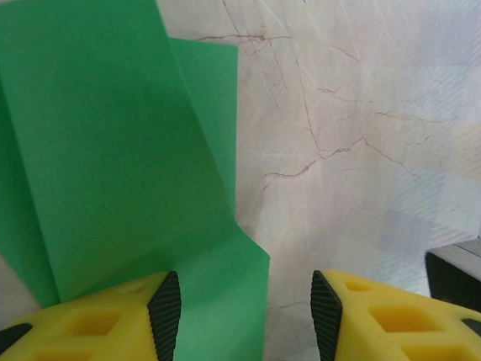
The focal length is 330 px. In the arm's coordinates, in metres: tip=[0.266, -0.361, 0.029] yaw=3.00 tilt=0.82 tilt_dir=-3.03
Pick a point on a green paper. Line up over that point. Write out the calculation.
Green paper: pixel (103, 128)
Going straight down, the gripper lands at: (211, 267)
Error right in the picture: about -0.028 m
Error up in the picture: about 0.047 m
Picture right, in the arm's axes = (cos(yaw), sin(yaw)) = (cos(3.00), sin(3.00)) = (-0.990, 0.141)
Picture up, in the arm's axes = (-sin(yaw), cos(yaw)) = (-0.141, -0.990)
Move = error right * picture right + error up * picture up = -0.028 * (-0.990, 0.141) + 0.047 * (-0.141, -0.990) = (0.021, -0.050) m
Goal = tip + move = (0.266, -0.361) + (0.021, -0.050) = (0.287, -0.411) m
Length of the move = sqrt(0.021^2 + (-0.050)^2) = 0.054 m
Already lined up (within 0.02 m)? 0.054 >= 0.02, so no
